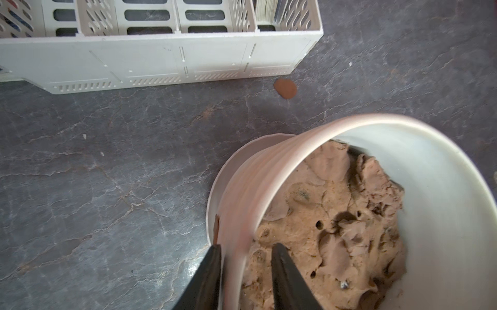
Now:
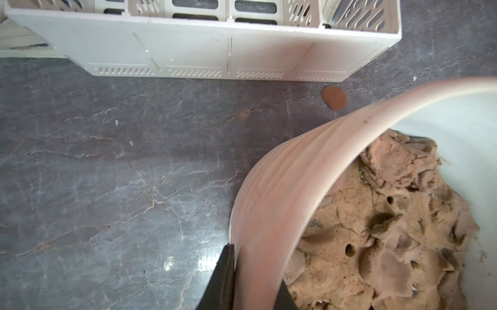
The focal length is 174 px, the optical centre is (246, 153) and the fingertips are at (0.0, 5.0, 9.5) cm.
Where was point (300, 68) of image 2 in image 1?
[251, 66]
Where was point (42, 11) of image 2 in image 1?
out of view
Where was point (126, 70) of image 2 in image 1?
[87, 85]
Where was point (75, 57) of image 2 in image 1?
[32, 79]
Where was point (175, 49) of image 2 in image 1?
[132, 61]
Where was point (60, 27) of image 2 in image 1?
[15, 53]
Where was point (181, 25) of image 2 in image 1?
[133, 40]
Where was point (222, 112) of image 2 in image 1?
[187, 113]
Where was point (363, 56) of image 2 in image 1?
[299, 50]
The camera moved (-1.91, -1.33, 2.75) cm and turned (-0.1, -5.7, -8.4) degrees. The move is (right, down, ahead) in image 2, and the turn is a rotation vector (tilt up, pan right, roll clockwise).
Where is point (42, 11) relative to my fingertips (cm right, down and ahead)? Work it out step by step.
In image 1: out of view, so can't triangulate
Estimated depth ~ 12.6 cm
Right of the camera ~ -14.8 cm
Down from the camera ~ -9.7 cm
Offset = (right, down, depth) - fingertips = (-14.8, -9.7, 12.6) - (0.0, 5.0, 9.5) = (-14.8, -14.7, 3.1) cm
Between the fingers? no
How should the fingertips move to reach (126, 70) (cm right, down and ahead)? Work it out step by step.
In image 1: (87, 85)
Lens distortion: small
Without the rotation = (87, 85) rotated by (0.1, 5.7, 8.4) degrees = (126, 70)
Parallax in x = 126 - 126 = 0 px, too small to triangulate
Estimated depth ~ 20.1 cm
Right of the camera ~ -13.9 cm
Down from the camera ~ -9.1 cm
Offset = (right, down, depth) - fingertips = (-13.9, -9.1, 20.1) - (0.0, 5.0, 9.5) = (-13.9, -14.1, 10.6) cm
Between the fingers? no
